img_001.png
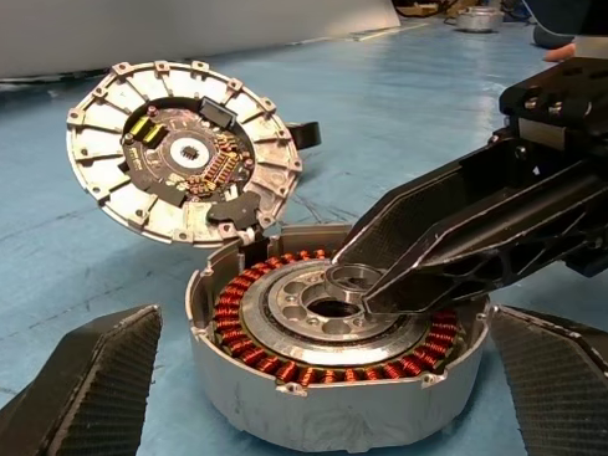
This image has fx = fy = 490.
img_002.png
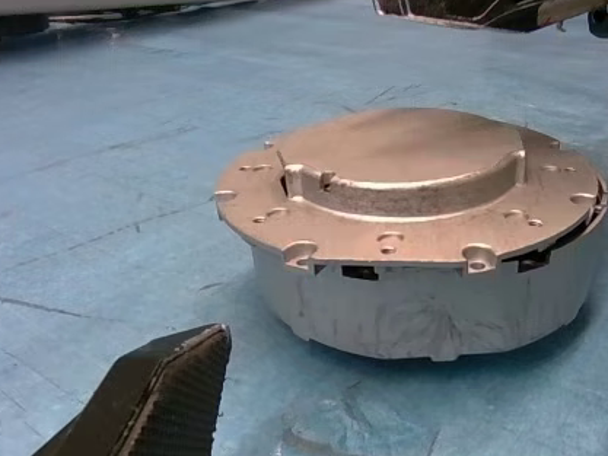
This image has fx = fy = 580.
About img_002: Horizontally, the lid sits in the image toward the right.
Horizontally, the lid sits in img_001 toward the left.
